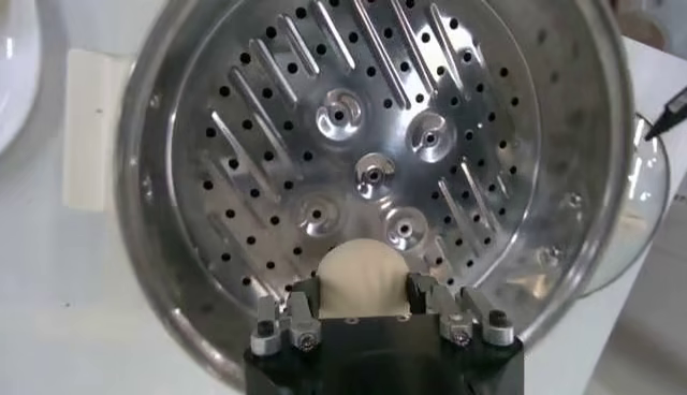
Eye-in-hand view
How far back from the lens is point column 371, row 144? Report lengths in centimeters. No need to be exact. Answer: about 26 centimeters
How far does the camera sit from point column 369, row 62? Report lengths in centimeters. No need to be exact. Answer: about 24 centimeters
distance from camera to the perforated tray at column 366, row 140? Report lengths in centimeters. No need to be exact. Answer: about 26 centimeters
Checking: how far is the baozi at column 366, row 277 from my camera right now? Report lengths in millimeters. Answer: about 228 millimeters
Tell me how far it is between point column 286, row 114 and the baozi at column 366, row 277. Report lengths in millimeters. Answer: about 121 millimeters
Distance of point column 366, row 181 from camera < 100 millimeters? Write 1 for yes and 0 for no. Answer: 0
